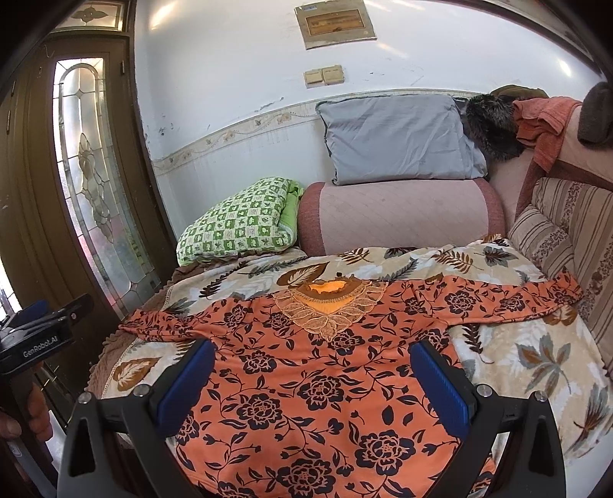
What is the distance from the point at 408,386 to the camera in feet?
1.036

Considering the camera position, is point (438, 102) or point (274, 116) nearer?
point (438, 102)

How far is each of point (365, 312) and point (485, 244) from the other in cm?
54.6

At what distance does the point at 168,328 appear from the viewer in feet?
1.847

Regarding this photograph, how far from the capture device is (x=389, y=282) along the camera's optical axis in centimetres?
58.4

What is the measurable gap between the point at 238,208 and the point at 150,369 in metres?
0.644

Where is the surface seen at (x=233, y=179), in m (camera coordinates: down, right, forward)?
(-0.471, -0.399, 1.117)

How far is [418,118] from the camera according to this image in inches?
27.93

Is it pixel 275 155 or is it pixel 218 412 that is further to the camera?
pixel 275 155

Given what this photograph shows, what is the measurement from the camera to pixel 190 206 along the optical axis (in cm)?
124.7

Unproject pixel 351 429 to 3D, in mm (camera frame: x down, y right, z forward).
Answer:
(229, 58, 279)

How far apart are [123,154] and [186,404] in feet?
4.640

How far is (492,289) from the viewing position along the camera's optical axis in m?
0.455

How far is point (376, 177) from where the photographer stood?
832 mm

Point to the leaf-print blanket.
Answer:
(536, 356)

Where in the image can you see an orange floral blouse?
[325,383]

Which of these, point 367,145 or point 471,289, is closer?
point 471,289

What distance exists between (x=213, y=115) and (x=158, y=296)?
93.3 cm

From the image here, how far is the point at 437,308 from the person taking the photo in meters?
0.452
